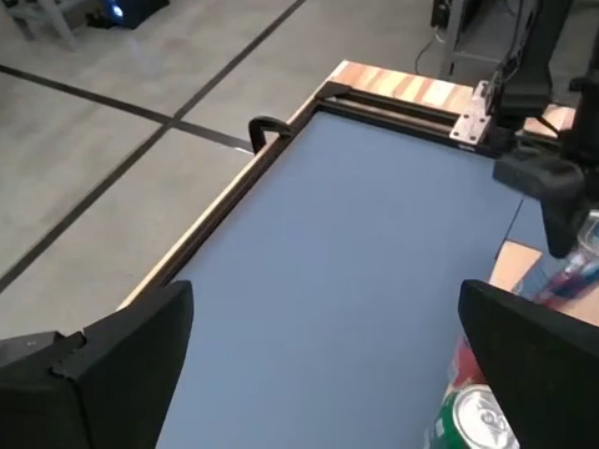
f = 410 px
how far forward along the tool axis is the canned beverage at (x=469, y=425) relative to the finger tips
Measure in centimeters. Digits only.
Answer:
15.8
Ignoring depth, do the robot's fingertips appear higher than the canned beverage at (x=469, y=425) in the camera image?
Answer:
yes
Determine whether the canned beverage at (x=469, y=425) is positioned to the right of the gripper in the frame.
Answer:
yes
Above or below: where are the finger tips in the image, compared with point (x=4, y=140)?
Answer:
below
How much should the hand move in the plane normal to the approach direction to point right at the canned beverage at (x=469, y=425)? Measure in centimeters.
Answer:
right: 13.7, down: 20.9
